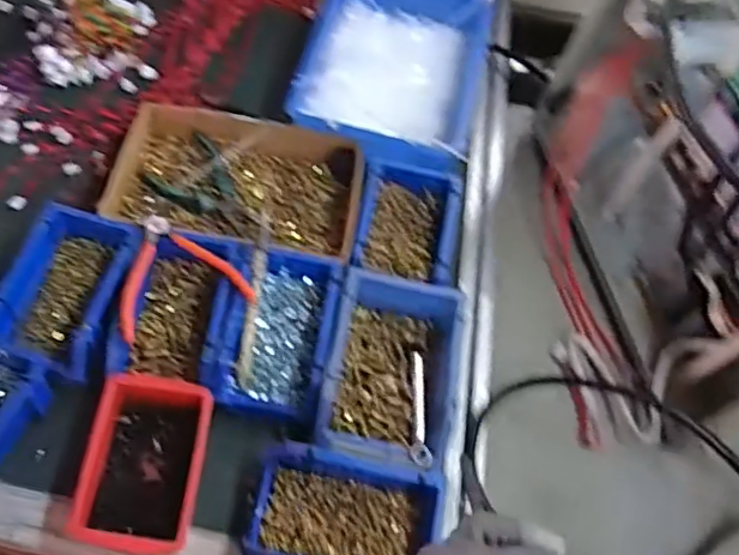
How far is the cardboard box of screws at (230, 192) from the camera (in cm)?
77.2
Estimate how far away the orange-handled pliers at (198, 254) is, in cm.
66.7
